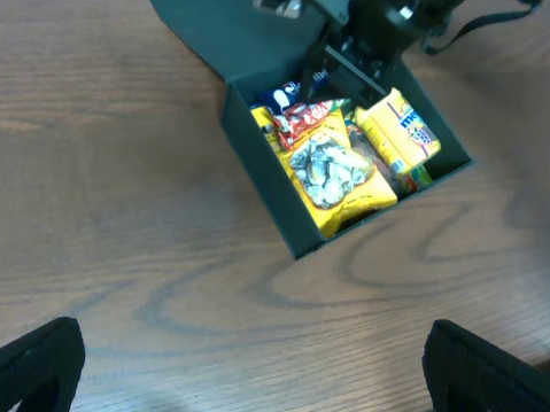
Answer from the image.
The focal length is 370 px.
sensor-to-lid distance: 0.470m.
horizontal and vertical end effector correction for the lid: 0.006m left and 0.053m up.
